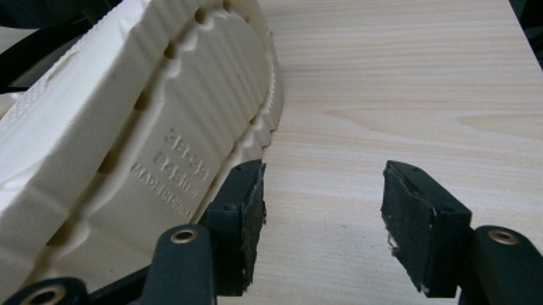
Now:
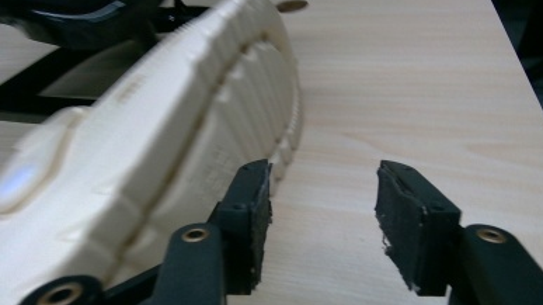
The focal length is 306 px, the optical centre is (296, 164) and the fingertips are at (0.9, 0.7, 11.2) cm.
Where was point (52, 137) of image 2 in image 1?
out of view
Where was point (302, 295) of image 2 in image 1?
[277, 289]
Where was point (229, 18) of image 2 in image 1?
out of view
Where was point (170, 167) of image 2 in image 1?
[108, 155]
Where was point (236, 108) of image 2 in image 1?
[192, 86]
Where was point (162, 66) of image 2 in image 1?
[94, 38]
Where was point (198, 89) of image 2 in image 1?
[136, 62]
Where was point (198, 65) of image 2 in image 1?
[133, 33]
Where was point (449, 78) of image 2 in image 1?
[443, 46]
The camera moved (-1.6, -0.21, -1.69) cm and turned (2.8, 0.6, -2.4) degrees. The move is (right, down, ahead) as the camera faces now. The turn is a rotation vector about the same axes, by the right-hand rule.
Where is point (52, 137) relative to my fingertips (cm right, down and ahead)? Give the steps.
In image 1: out of view, so can't triangulate
Estimated depth ≈ 13.0 cm
Right of the camera = (x − centre x) × depth / focal length = (52 − 296) × 13.0 / 306 = -10.4 cm
Down from the camera = (y − centre y) × depth / focal length = (137 − 164) × 13.0 / 306 = -1.1 cm
From the fingertips = (right, down, depth) − fingertips = (-10.4, -1.1, 13.0) − (0.9, 0.7, 11.2) = (-11.3, -1.8, 1.8) cm
If I closed now, would that point be between the fingertips? no
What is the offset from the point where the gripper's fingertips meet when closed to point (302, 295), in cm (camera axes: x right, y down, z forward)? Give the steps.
In image 1: (277, 289)
Lens distortion: small
Corrected for the turn = (277, 289) rotated by (-2.8, -0.6, 2.4) degrees = (268, 306)
Parallax in x = 268 − 302 = -34 px
Pixels from centre = 268 − 296 = -28 px
Depth = (focal length × move right − pixels from centre × move ahead) / parallax = (306 × (-1.6) − (-28) × (-1.69)) / (-34) = (-489.6 − 47.32) / (-34) = -536.92 / (-34) = 15.8 cm
Right of the camera = (x − centre x) × depth / focal length = (302 − 296) × 15.8 / 306 = 0.3 cm
Down from the camera = (y − centre y) × depth / focal length = (295 − 164) × 15.8 / 306 = 6.8 cm
From the fingertips = (right, down, depth) − fingertips = (0.3, 6.8, 15.8) − (0.9, 0.7, 11.2) = (-0.6, 6.1, 4.6) cm
If I closed now, would that point be between the fingertips? no
